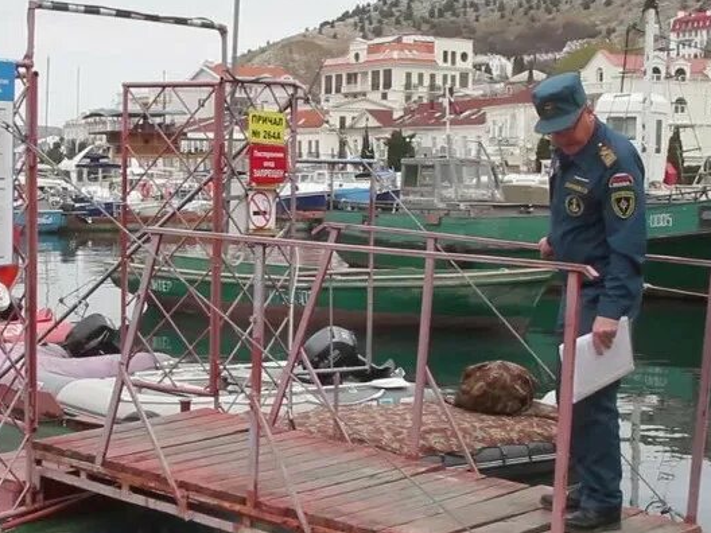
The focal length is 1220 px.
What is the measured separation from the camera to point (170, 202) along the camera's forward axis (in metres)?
10.1

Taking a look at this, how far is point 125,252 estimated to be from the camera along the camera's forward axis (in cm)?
795

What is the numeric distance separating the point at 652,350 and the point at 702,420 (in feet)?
50.7

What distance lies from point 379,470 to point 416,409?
377 millimetres

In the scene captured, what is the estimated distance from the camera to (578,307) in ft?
15.2

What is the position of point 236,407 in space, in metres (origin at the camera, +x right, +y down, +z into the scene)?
(-0.92, 1.09, 9.42)

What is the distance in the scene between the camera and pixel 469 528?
17.2 feet

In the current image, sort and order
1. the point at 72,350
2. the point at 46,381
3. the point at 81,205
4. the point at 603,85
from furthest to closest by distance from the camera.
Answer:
1. the point at 603,85
2. the point at 72,350
3. the point at 46,381
4. the point at 81,205

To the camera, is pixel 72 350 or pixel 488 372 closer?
pixel 488 372

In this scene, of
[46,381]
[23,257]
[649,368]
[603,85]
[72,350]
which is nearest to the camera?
[23,257]

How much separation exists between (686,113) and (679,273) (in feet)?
121

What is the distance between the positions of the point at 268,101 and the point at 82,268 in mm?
27273

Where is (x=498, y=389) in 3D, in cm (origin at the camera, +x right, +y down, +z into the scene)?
(118, 102, 1011)

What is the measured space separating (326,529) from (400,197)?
73.8ft

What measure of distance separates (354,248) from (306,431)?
2310 mm

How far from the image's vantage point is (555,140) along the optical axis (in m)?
5.13

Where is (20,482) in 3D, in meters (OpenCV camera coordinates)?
(-1.82, 1.17, 6.57)

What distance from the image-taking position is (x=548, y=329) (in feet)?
78.4

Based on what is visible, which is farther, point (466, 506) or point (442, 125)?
point (442, 125)

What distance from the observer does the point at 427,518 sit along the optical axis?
541cm

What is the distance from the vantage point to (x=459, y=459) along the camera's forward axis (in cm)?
892

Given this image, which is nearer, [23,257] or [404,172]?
[23,257]

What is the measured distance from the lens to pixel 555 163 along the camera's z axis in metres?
5.22
